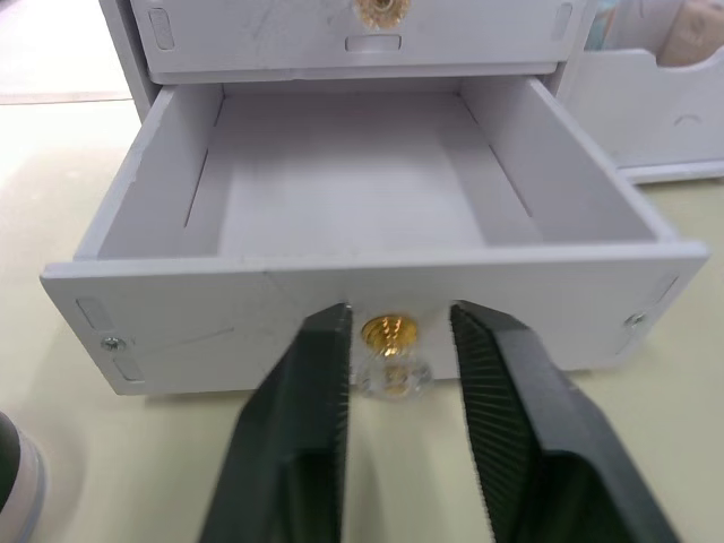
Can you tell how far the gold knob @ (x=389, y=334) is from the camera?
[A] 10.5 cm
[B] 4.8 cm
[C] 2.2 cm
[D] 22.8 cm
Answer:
[A]
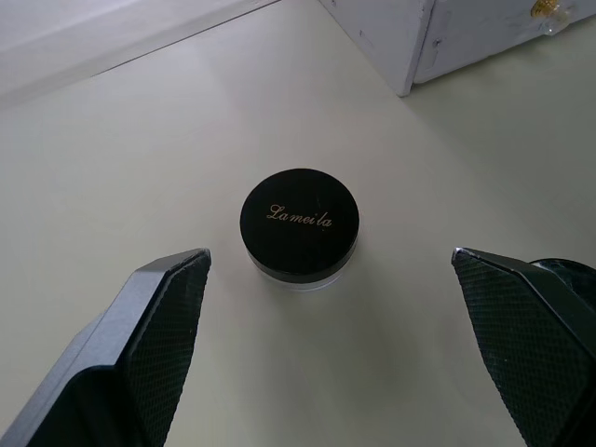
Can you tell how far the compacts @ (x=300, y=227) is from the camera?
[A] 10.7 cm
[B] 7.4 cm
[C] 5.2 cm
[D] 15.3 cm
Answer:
[D]
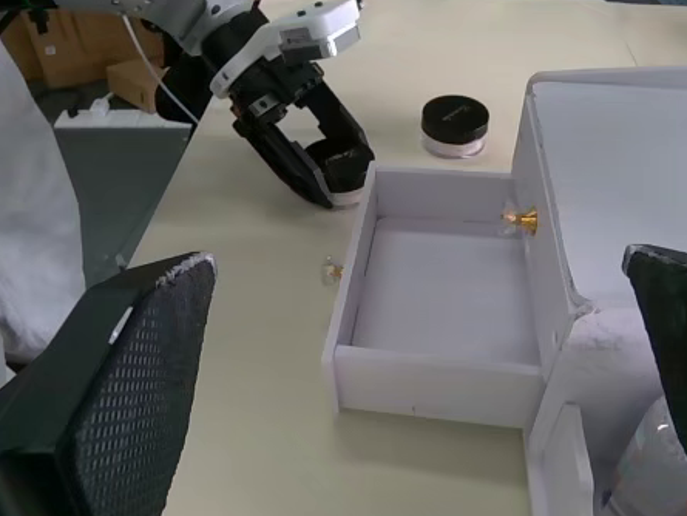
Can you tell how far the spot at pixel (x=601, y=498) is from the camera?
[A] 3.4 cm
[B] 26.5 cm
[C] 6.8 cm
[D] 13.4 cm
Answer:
[B]
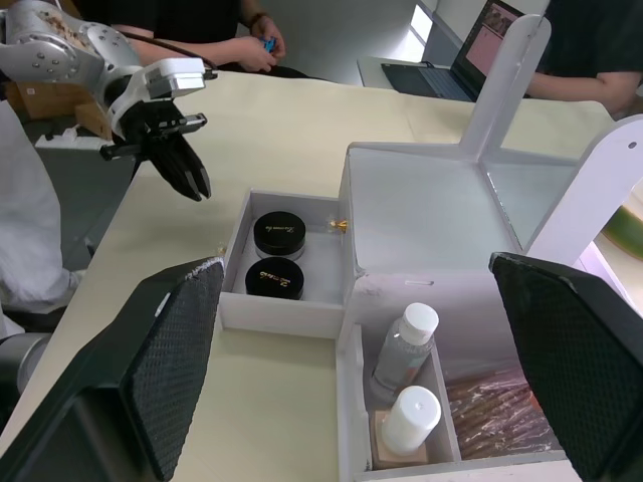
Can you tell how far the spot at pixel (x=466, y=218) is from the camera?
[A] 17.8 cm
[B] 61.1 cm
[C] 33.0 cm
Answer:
[C]
